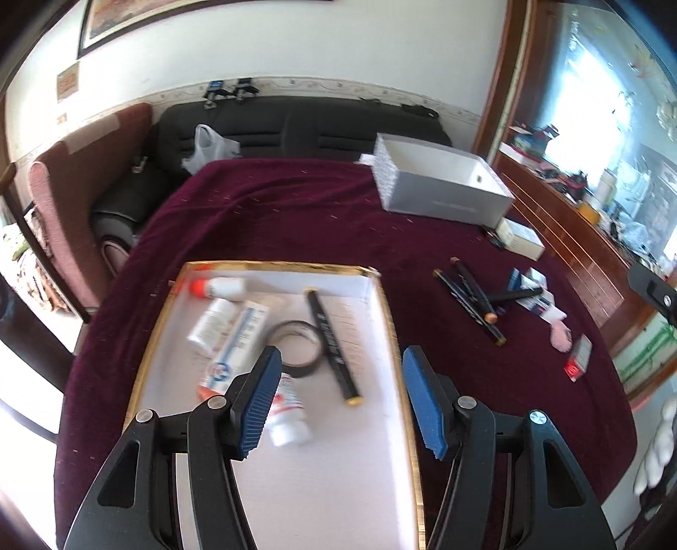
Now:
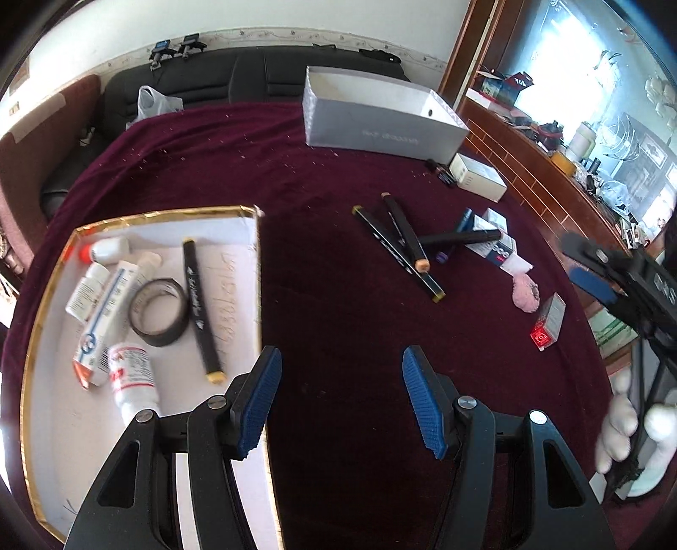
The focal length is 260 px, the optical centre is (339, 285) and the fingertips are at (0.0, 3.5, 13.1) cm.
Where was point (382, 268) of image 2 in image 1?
[459, 320]
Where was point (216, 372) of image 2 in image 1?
[353, 397]
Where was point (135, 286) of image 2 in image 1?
[266, 325]
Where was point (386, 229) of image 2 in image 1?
[460, 289]
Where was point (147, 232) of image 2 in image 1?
[268, 278]
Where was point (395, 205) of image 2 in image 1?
[464, 268]
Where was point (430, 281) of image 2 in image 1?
[495, 330]
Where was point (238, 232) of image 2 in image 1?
[354, 287]
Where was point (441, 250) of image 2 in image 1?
[499, 305]
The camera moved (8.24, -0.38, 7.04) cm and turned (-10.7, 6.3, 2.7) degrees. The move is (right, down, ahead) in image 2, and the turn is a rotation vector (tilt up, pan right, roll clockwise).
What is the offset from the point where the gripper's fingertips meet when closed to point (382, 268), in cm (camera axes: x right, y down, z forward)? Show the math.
Same point in image 1: (459, 320)
Lens distortion: too large to triangulate
Depth ≈ 26.9 cm
Right of the camera = (x - centre x) * depth / focal length = (382 - 339) * 26.9 / 260 = 4.4 cm
Down from the camera = (y - centre y) * depth / focal length = (268 - 285) * 26.9 / 260 = -1.8 cm
Offset = (right, down, depth) - fingertips = (4.4, -1.8, 26.9) - (0.0, 3.5, 13.1) = (4.4, -5.3, 13.8) cm
Would the fingertips close on that exact spot? no
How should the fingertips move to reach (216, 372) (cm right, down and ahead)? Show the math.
Same point in image 1: (353, 397)
Lens distortion: too large to triangulate
Depth ≈ 16.3 cm
Right of the camera ≈ -8.8 cm
Down from the camera ≈ 6.2 cm
Offset = (right, down, depth) - fingertips = (-8.8, 6.2, 16.3) - (0.0, 3.5, 13.1) = (-8.8, 2.7, 3.2) cm
Would the fingertips close on that exact spot? no
